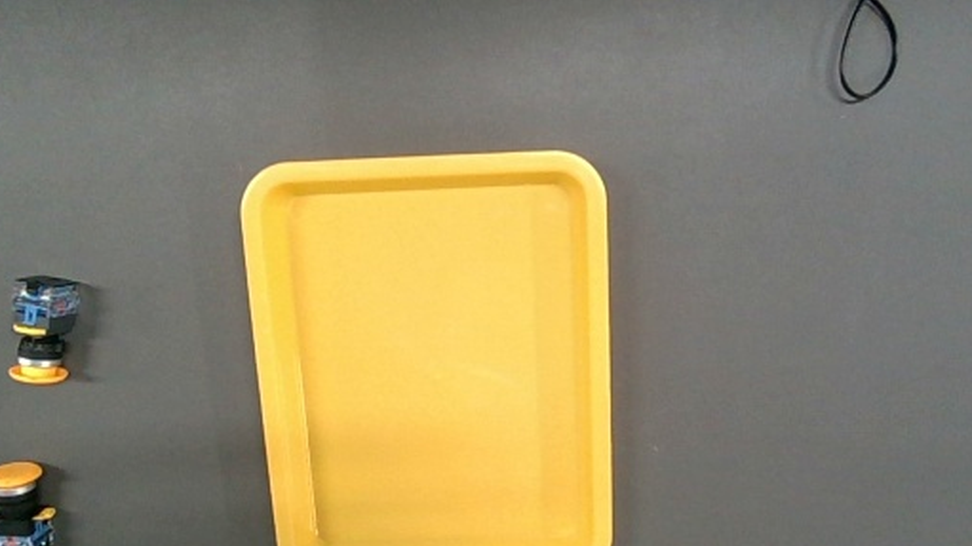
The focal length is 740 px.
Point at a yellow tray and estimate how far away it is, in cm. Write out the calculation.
Pixel: (428, 290)
Edge pixels: (260, 377), (607, 363)
Size in the image = sqrt((607 - 260)^2 + (377 - 363)^2) = 347 px
True size: about 26.6 cm
Depth = focal length * true size / size in the image = 740 * 26.6 / 347 = 56.7 cm
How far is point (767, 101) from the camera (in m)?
0.544
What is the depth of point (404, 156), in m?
0.555
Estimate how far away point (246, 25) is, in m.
0.538
